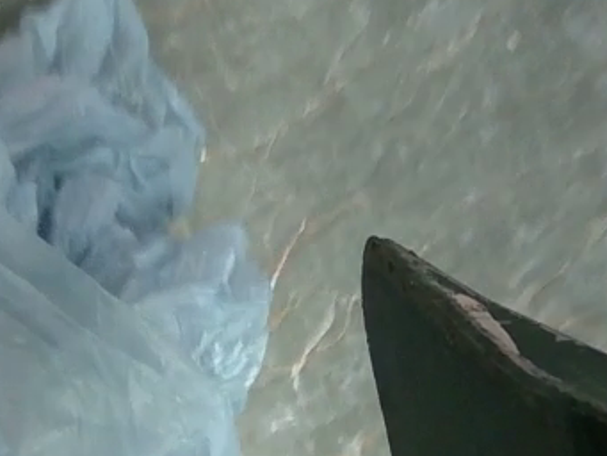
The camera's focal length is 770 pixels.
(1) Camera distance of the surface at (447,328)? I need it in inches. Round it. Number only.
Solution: 4
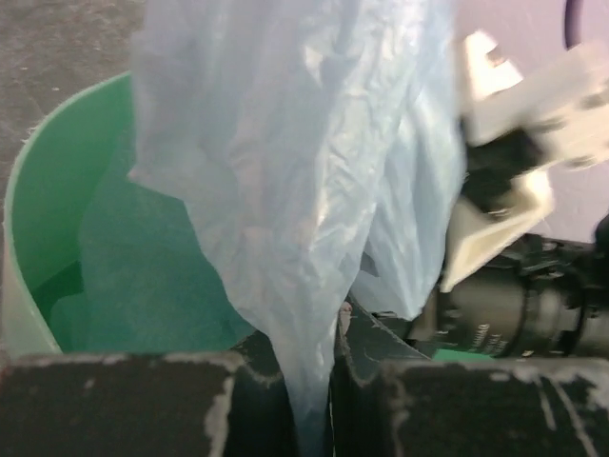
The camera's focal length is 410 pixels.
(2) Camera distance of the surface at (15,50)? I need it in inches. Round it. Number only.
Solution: 14
